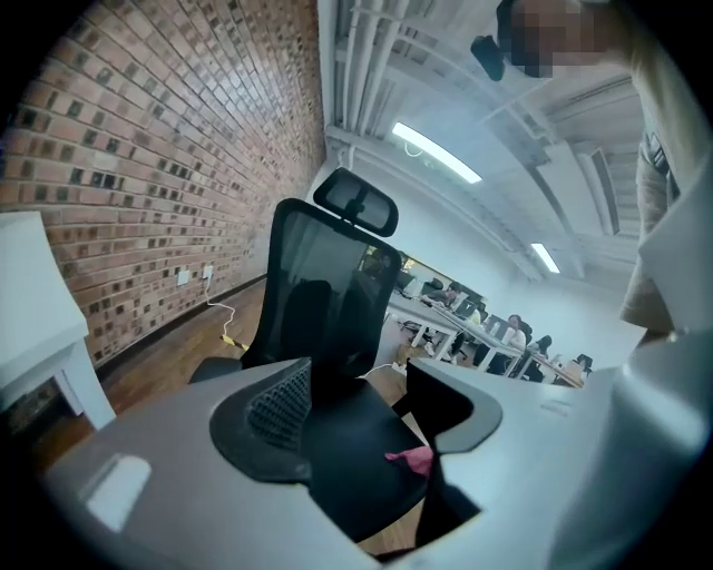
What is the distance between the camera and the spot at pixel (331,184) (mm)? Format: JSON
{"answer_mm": 519}
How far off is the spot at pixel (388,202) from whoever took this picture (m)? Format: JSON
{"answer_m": 0.63}
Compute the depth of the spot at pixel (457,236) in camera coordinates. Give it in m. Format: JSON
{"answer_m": 3.07}
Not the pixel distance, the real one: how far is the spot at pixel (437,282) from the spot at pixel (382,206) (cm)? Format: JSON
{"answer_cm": 266}
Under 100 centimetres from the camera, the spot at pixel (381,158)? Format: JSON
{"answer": false}
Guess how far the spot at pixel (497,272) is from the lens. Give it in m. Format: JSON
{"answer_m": 3.37}
